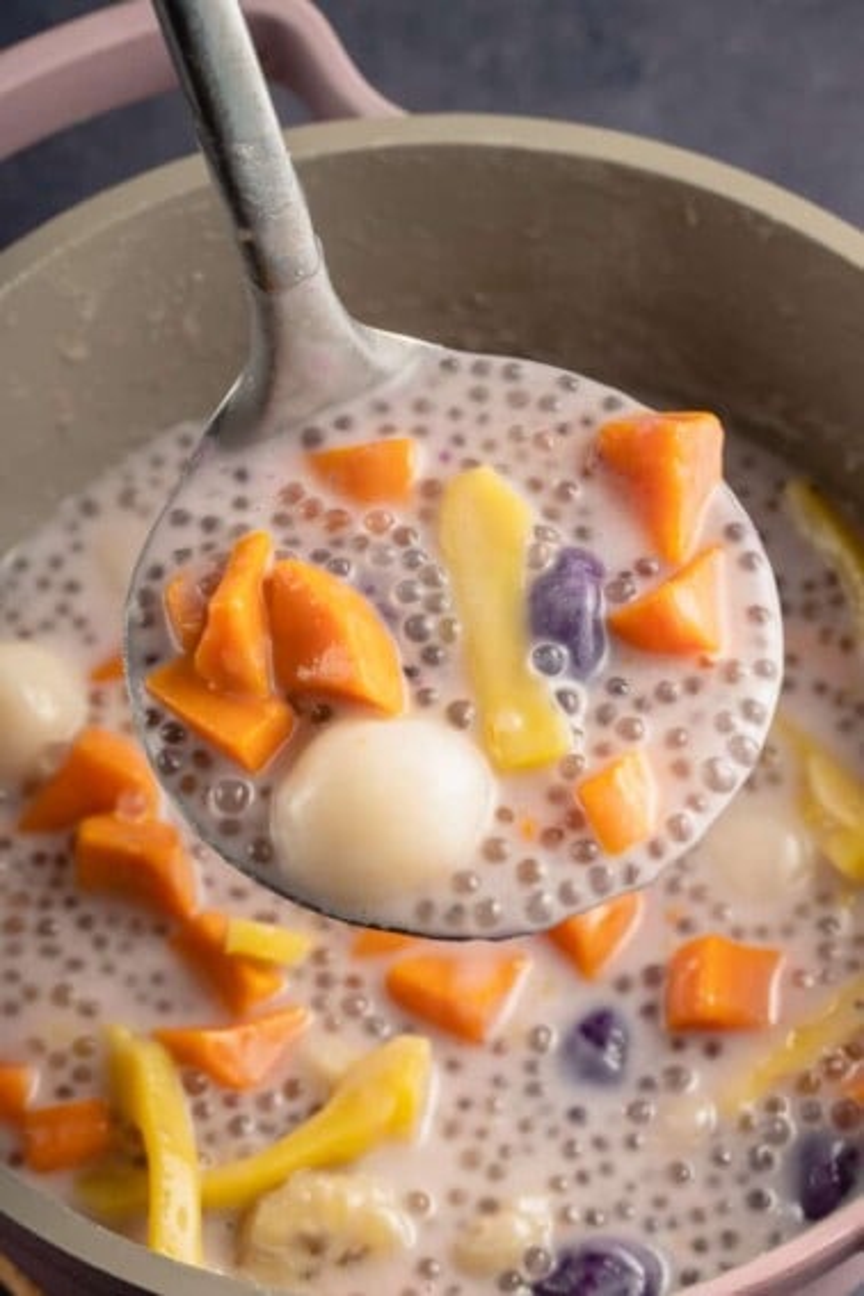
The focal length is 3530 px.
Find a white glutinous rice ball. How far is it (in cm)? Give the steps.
Location: (380, 810)
Edge pixels: (277, 853), (488, 766)
Apparent size = sqrt((488 - 277)^2 + (853 - 766)^2) = 228 px
Actual size: about 3.1 cm
Distance = focal length * actual size / apparent size = 3530 * 3.1 / 228 = 48.0 cm
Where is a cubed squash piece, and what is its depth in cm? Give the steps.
Location: (238, 622)
Edge pixels: (229, 691), (250, 531)
Apparent size = sqrt((250 - 229)^2 + (691 - 531)^2) = 161 px
Actual size: about 2.2 cm
Distance = focal length * actual size / apparent size = 3530 * 2.2 / 161 = 48.2 cm
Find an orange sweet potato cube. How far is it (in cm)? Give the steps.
Location: (666, 472)
Edge pixels: (650, 412), (686, 556)
Apparent size = sqrt((686 - 650)^2 + (556 - 412)^2) = 148 px
Actual size: about 2.1 cm
Distance = focal length * actual size / apparent size = 3530 * 2.1 / 148 = 50.1 cm
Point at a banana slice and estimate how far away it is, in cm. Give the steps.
Location: (321, 1228)
Edge pixels: (238, 1249), (401, 1210)
Apparent size = sqrt((401 - 238)^2 + (1249 - 1210)^2) = 168 px
Actual size: about 2.4 cm
Distance = focal length * actual size / apparent size = 3530 * 2.4 / 168 = 50.4 cm
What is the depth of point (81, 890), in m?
0.548
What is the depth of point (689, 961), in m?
0.532
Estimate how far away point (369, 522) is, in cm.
50.3
